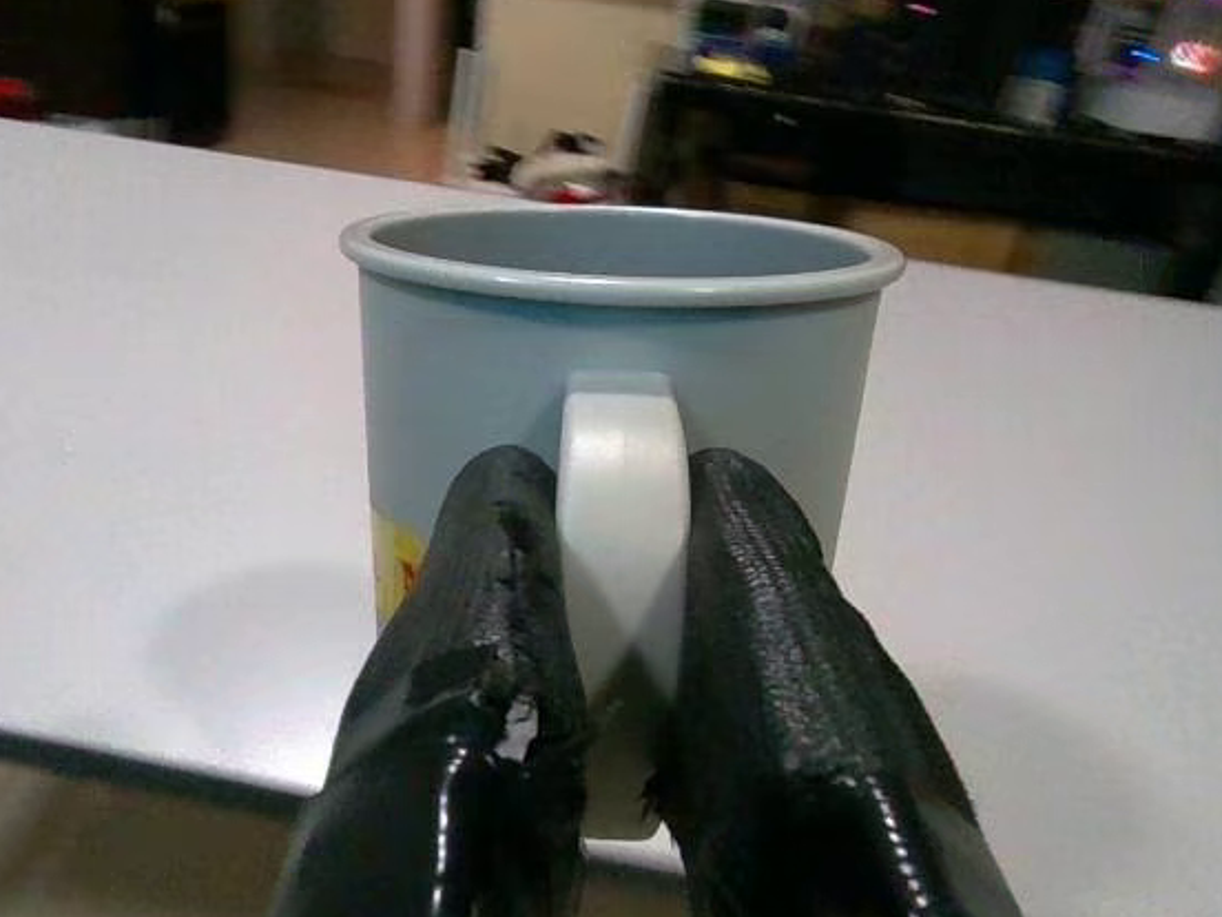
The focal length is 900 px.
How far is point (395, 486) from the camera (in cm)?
12.5
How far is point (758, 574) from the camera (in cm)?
7.0
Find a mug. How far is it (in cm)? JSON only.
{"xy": [616, 342], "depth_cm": 10.1}
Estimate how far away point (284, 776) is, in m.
0.262
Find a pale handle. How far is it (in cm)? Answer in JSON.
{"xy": [620, 497], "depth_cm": 7.9}
